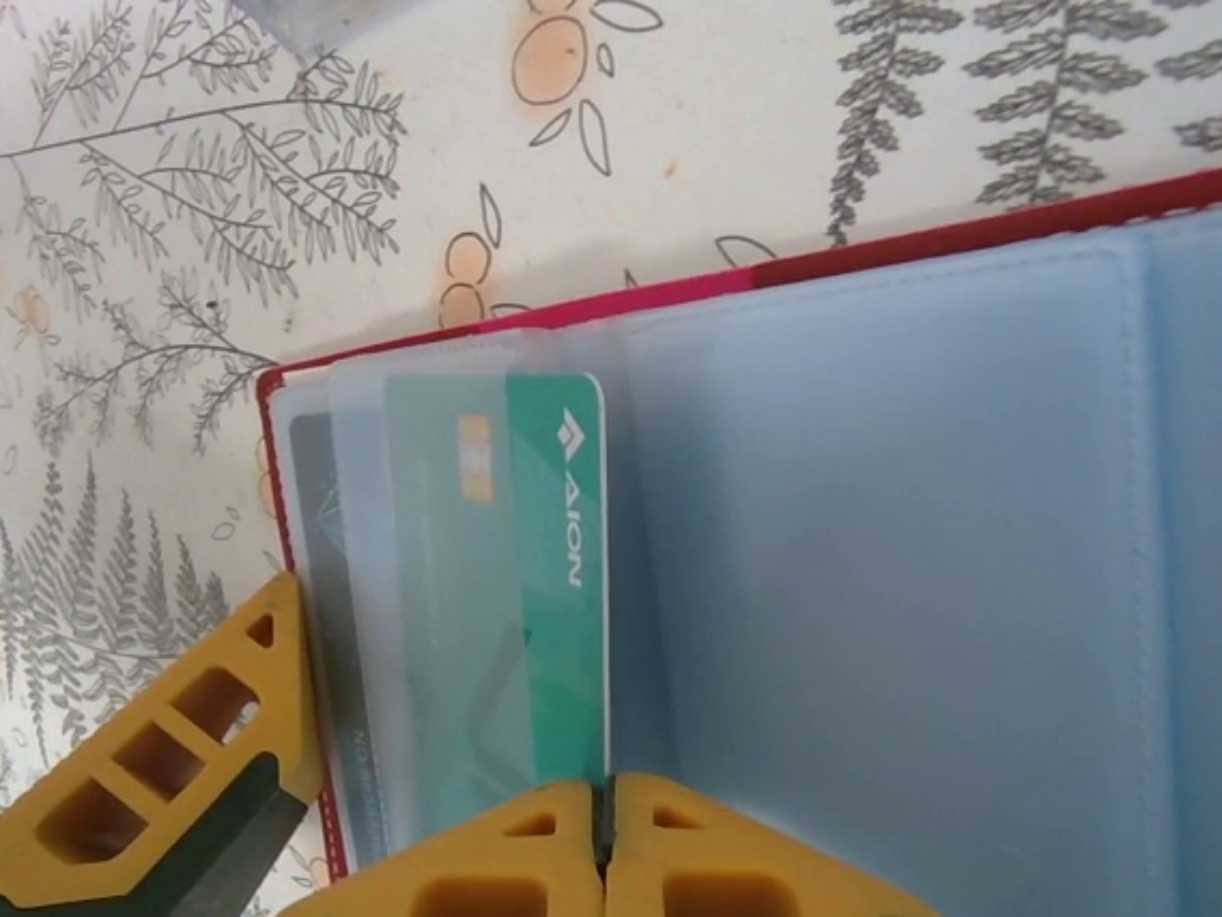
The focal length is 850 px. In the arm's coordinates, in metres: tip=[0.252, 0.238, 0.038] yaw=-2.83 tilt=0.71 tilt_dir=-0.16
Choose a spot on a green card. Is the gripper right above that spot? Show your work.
Green card: at (536, 541)
Going straight down, the gripper lands at: (703, 757)
Offset right in the image ≈ -0.014 m
Offset up in the image ≈ 0.030 m
Image right, in the arm's axes = (cos(yaw), sin(yaw)) = (cos(-2.83), sin(-2.83)) = (-0.952, -0.307)
Image up, in the arm's axes = (-sin(yaw), cos(yaw)) = (0.307, -0.952)
Move = offset right * image right + offset up * image up = -0.014 * (-0.952, -0.307) + 0.030 * (0.307, -0.952) = (0.023, -0.024) m
Goal = tip + move = (0.252, 0.238) + (0.023, -0.024) = (0.275, 0.214) m
Length of the move = sqrt(0.023^2 + (-0.024)^2) = 0.033 m
Lined up (within 0.02 m)? 0.033 >= 0.02, so no
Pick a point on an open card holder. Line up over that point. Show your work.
Open card holder: at (878, 541)
Going straight down, the gripper lands at: (703, 757)
Offset right in the image ≈ 0.022 m
Offset up in the image ≈ 0.031 m
Image right, in the arm's axes = (cos(yaw), sin(yaw)) = (cos(-2.83), sin(-2.83)) = (-0.952, -0.307)
Image up, in the arm's axes = (-sin(yaw), cos(yaw)) = (0.307, -0.952)
Move = offset right * image right + offset up * image up = 0.022 * (-0.952, -0.307) + 0.031 * (0.307, -0.952) = (-0.011, -0.036) m
Goal = tip + move = (0.252, 0.238) + (-0.011, -0.036) = (0.241, 0.202) m
Length of the move = sqrt((-0.011)^2 + (-0.036)^2) = 0.038 m
Lined up already (within 0.02 m)? 0.038 >= 0.02, so no
